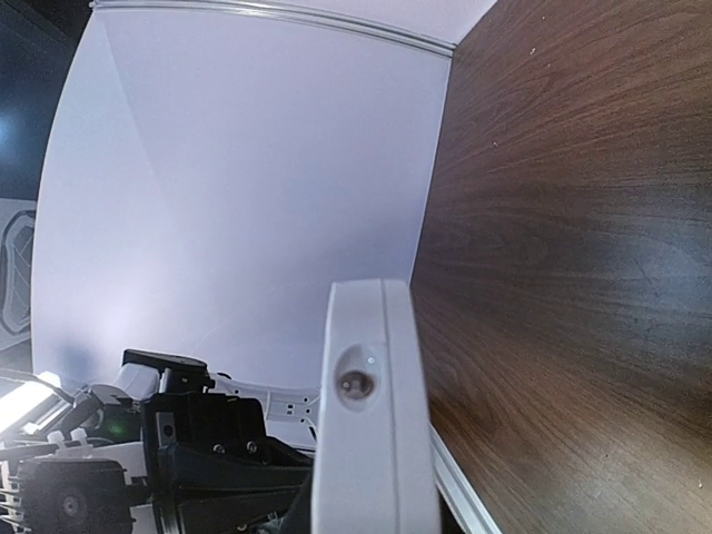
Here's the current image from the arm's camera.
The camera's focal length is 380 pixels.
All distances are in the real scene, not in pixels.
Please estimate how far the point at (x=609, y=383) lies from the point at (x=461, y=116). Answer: Roughly 54.3 cm in a straight line.
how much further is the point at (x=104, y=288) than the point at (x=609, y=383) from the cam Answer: Close to 51.9 cm.
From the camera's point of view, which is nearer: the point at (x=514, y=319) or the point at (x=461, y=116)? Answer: The point at (x=514, y=319) sits closer.
